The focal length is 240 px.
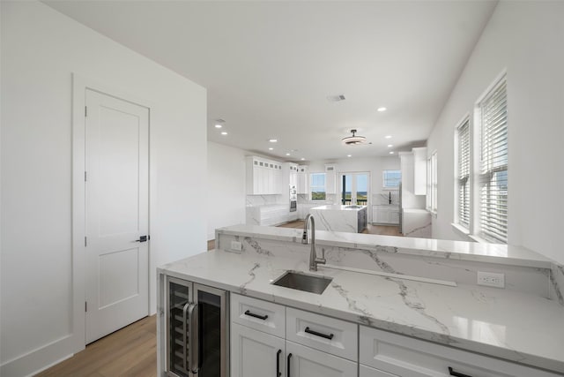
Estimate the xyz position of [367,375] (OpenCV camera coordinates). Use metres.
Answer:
(0.36, 0.79, 1.00)

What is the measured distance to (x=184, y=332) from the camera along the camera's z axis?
4.92 feet

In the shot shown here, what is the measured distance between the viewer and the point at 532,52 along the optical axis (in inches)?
53.2

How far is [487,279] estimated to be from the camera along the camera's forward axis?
4.23 feet

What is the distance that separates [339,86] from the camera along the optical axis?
3178 mm

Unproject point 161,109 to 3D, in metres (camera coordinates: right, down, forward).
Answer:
(-1.37, -0.91, 2.71)

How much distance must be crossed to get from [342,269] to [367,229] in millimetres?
6971

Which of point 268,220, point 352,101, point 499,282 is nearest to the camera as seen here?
point 499,282

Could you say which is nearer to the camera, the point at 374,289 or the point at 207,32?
the point at 374,289

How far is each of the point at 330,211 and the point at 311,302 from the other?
5347 millimetres

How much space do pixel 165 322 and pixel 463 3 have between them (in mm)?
3166

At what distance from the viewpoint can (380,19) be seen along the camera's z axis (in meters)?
1.96

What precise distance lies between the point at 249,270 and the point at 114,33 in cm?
241

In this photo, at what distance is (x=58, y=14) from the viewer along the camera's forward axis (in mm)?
1905

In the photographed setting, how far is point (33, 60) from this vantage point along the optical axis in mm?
1758

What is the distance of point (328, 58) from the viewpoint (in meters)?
2.53

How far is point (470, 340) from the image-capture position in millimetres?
845

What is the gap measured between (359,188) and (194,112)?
26.5 feet

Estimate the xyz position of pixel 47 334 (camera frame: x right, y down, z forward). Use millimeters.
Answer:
(-1810, 1121, 1831)

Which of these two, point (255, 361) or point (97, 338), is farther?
point (97, 338)

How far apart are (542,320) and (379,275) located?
0.69 m

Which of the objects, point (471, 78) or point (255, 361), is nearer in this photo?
point (255, 361)

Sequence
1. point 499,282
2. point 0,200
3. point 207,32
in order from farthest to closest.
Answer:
point 207,32, point 0,200, point 499,282
